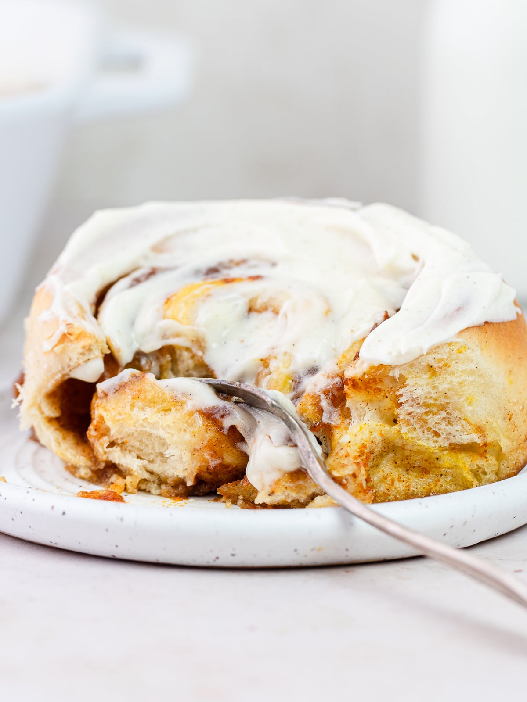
How long is it, the white icing swirl at [268, 266]? A rough figure will do.
92 mm
Work out how far the white icing swirl at [268, 266] is from the camera's viewpoint. A rough figure will do.
254 mm
